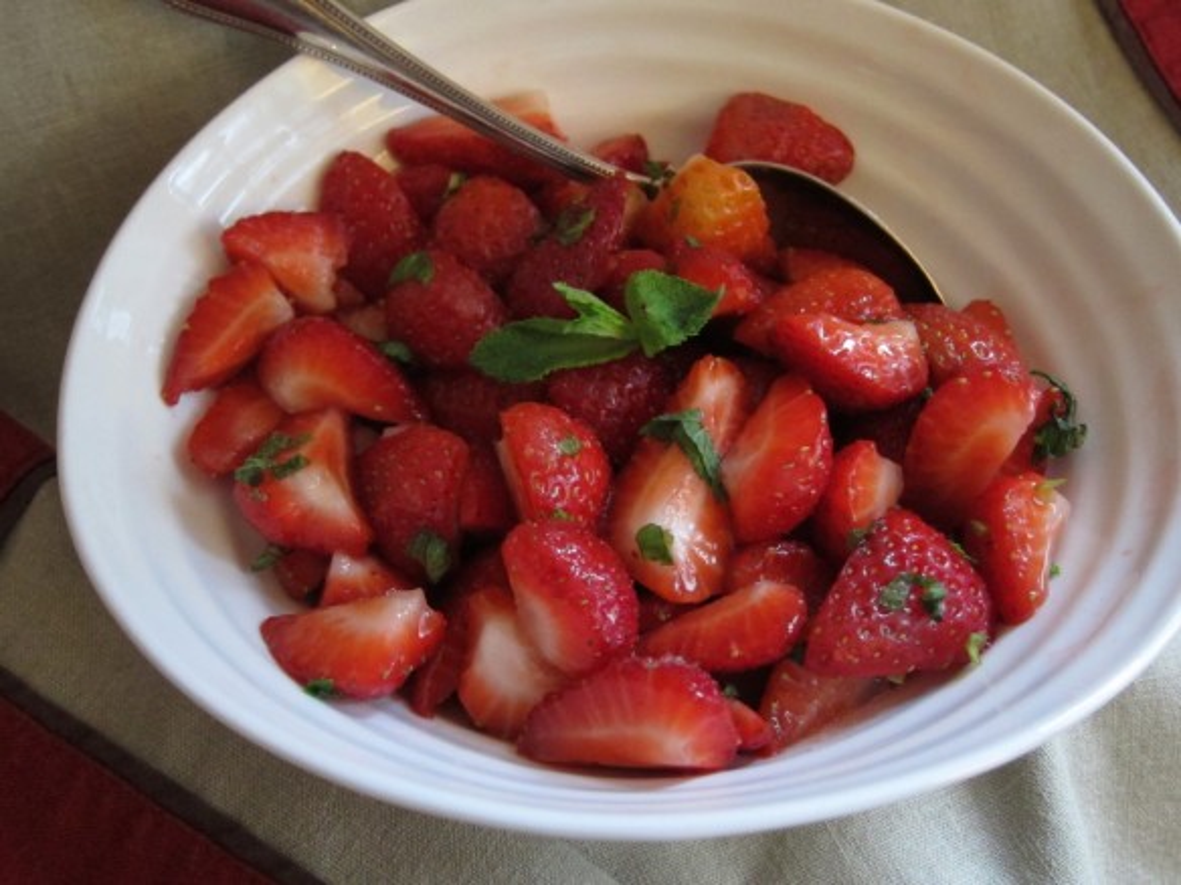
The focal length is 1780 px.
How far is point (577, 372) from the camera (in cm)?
32.3
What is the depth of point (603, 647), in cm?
29.0
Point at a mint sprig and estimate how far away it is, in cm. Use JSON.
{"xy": [597, 328], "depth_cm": 31.9}
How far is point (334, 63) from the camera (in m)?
0.35
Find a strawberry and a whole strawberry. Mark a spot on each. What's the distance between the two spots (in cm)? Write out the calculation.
Strawberry: pixel (678, 494), depth ≈ 31.0 cm
Whole strawberry: pixel (900, 605), depth ≈ 29.1 cm
Offset in the image plane ≈ 4.0 cm
Depth offset = 31.0 - 29.1 = 1.9 cm
Straight-line distance = √(offset in the image plane² + depth offset²) = √(4.0² + 1.9²) = 4.4 cm
